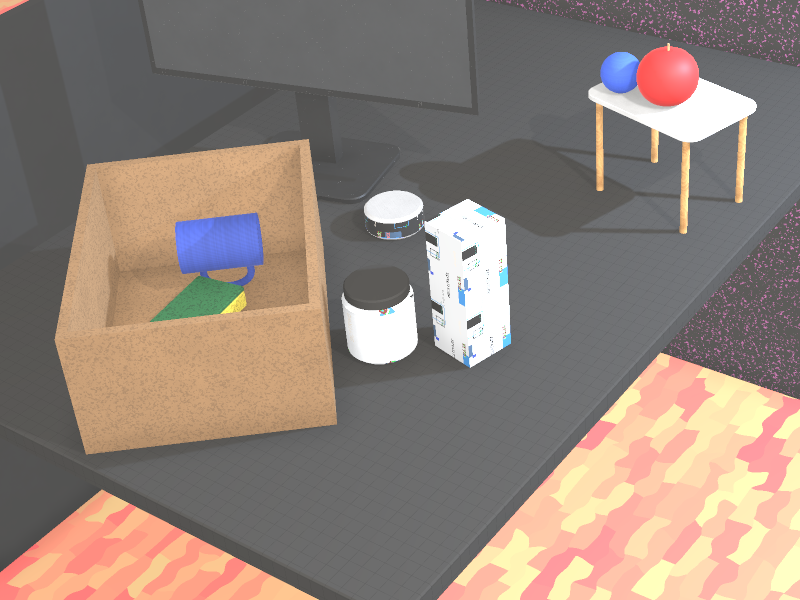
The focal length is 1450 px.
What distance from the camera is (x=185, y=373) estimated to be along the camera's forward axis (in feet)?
5.482

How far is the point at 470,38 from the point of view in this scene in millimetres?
1993

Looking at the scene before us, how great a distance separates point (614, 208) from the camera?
2.074 metres

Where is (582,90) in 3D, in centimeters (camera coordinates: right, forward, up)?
(29.8, 237.6, 34.2)

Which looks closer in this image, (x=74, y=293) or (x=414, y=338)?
(x=74, y=293)

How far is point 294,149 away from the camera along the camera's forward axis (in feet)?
6.417

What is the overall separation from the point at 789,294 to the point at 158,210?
1.219 meters

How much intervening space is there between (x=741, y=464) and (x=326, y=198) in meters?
0.962

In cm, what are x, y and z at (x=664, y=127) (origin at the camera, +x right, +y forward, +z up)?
(35.2, 193.4, 22.9)

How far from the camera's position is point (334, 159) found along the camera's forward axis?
2223 mm

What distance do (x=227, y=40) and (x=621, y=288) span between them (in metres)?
0.709

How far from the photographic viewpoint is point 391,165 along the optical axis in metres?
2.215

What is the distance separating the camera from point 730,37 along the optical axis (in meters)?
2.427

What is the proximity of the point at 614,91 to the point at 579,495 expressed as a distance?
85.2 cm

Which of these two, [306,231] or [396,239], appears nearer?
[306,231]

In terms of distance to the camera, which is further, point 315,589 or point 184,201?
point 184,201

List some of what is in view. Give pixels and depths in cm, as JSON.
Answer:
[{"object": "box", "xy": [468, 281], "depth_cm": 173.0}, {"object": "jar", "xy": [379, 314], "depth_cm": 177.2}]

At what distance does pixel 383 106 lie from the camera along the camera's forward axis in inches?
94.04
